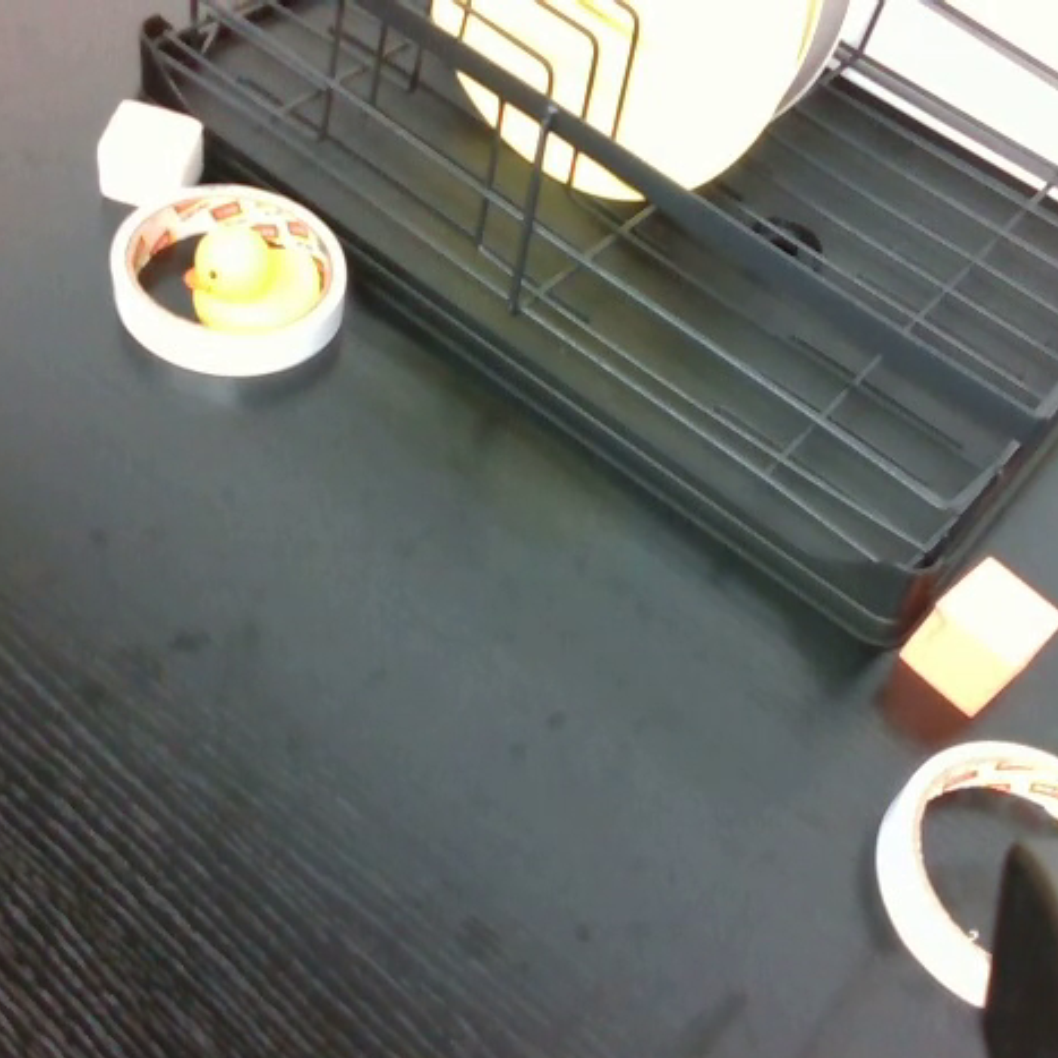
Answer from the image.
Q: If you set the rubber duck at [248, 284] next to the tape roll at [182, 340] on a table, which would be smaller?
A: rubber duck
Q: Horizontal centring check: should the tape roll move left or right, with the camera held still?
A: right
